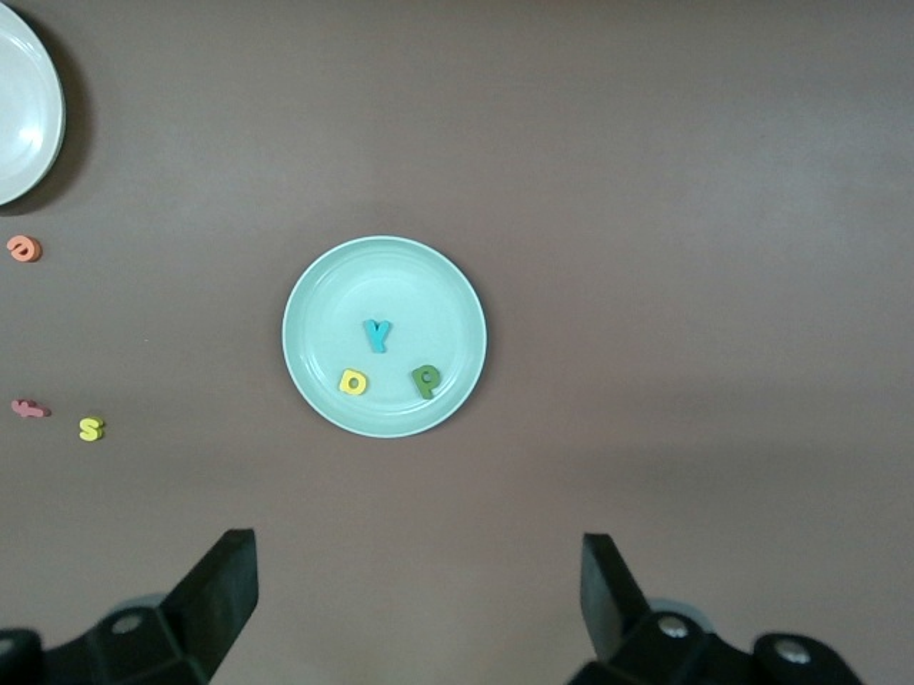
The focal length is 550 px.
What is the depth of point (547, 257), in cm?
54.9
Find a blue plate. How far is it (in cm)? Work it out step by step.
Location: (382, 321)
Opposite edges: (283, 336), (486, 336)
Size in pixels = 486 - 283 = 203 px
Physical size ≈ 19.9 cm
Distance from the camera = focal length · physical size / size in pixels = 550 · 19.9 / 203 = 53.9 cm
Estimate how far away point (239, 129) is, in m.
0.536
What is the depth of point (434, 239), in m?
0.548
